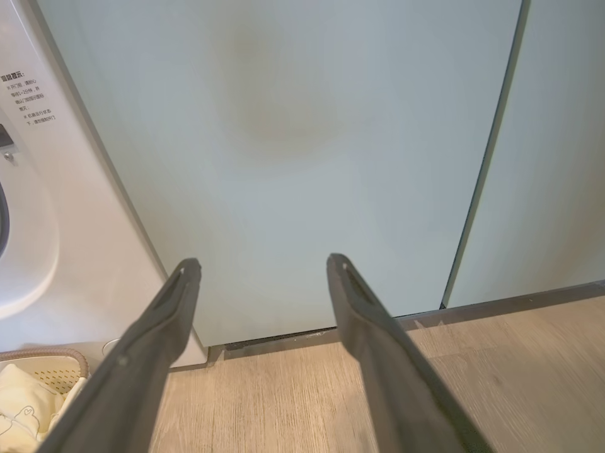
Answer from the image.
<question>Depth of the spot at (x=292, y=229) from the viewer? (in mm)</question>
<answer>396 mm</answer>
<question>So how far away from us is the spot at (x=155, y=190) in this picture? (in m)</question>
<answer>0.33 m</answer>
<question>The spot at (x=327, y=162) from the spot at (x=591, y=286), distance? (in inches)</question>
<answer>27 in</answer>
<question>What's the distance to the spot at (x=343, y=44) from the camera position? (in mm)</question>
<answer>281 mm</answer>
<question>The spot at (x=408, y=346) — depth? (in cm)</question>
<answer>7 cm</answer>
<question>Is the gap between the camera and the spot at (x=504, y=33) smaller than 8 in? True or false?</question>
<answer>False</answer>
